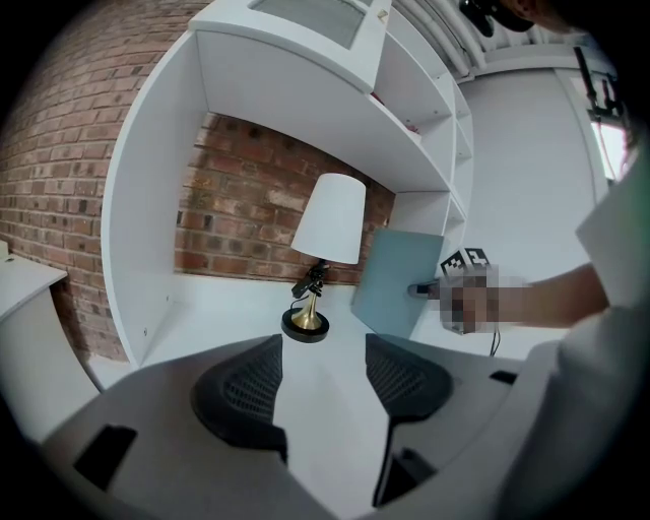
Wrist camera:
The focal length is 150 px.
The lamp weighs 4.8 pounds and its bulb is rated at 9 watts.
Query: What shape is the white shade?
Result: A tapered cylinder
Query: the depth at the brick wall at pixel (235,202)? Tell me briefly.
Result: About 15.8 in.
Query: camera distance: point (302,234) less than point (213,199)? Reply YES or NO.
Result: YES
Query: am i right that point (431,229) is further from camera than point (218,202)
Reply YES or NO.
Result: YES
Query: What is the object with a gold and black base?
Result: A table lamp
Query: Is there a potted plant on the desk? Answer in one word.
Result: No
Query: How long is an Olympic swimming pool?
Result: An Olympic swimming pool is 50 metres long.
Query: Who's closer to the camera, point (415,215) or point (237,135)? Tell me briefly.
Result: Point (237,135) is closer.
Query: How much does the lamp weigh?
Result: The lamp weighs 4.8 pounds.
